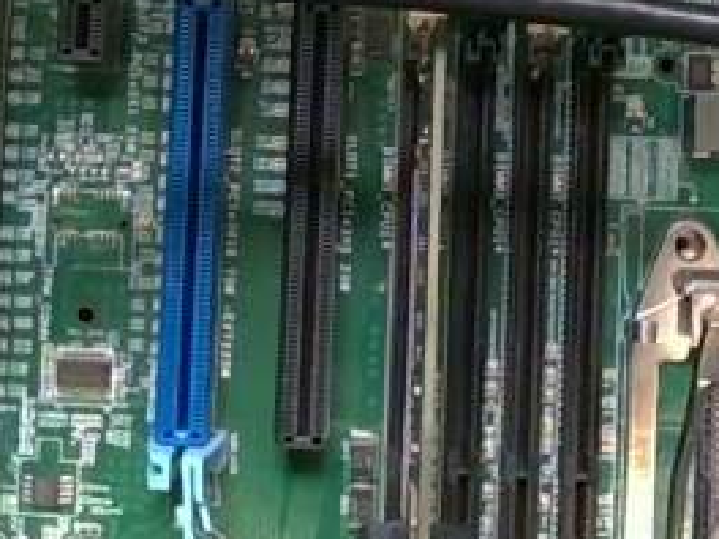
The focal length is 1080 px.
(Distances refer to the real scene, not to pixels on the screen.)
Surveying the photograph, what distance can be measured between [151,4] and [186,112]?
2.3cm

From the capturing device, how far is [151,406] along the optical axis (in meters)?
0.193

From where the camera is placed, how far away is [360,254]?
192mm

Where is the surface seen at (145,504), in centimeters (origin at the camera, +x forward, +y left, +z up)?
(19.4, 3.8, -4.1)

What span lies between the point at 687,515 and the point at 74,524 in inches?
4.26

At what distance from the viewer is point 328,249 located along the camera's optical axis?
0.623ft

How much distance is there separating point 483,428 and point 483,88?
0.197ft

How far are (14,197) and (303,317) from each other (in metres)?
0.056

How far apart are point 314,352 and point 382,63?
0.053 m

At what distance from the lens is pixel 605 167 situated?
19.1 cm

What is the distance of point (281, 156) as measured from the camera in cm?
19.1

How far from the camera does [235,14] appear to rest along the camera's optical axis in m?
0.189

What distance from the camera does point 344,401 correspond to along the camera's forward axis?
19.4 centimetres

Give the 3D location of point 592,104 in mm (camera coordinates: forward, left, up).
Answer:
(189, -41, 29)

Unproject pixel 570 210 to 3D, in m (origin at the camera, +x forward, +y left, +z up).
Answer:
(0.191, -0.037, 0.011)

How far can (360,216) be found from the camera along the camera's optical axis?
192 mm

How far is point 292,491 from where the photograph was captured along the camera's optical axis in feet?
0.638

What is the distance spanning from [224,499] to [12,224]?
0.062m
